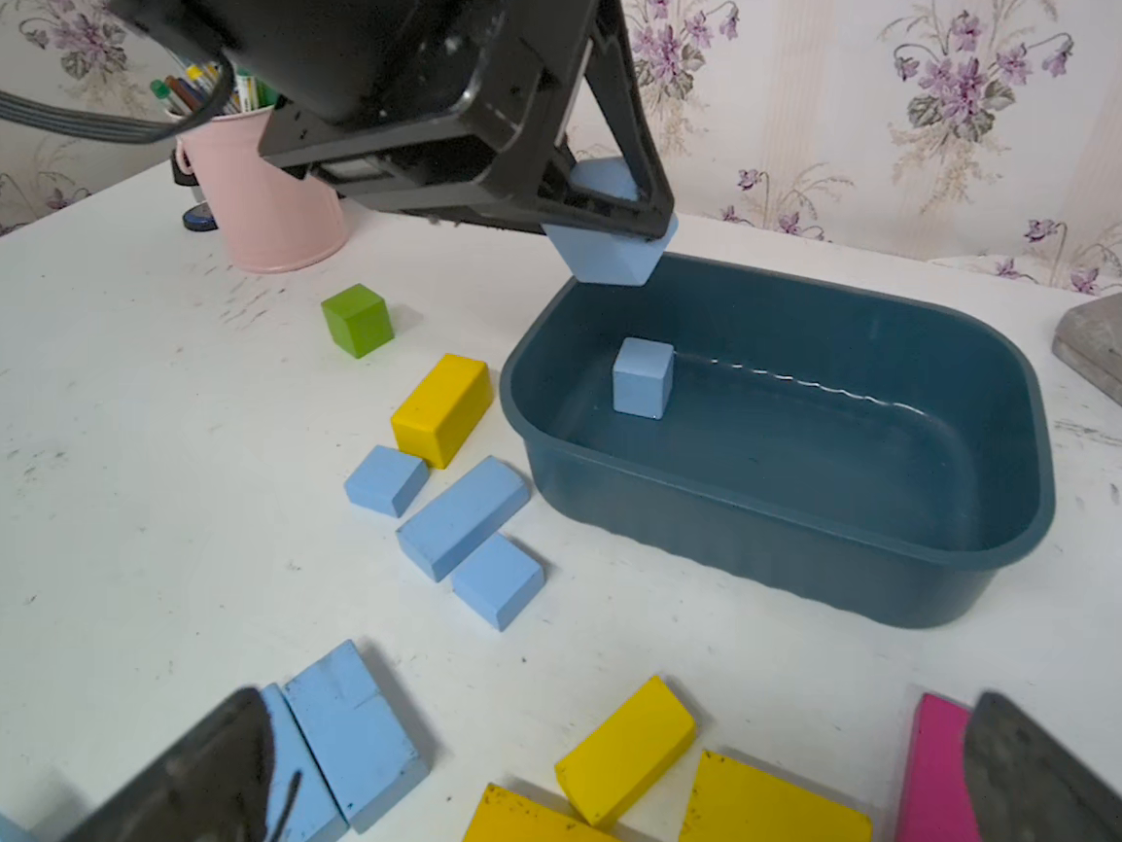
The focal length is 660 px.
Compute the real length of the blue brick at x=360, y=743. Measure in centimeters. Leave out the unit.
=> 6.1
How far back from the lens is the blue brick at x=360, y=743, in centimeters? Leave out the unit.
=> 24.3
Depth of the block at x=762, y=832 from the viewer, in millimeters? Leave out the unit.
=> 223
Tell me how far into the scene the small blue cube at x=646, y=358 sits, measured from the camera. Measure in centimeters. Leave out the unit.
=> 38.5
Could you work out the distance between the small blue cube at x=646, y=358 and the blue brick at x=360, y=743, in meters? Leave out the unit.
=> 0.224
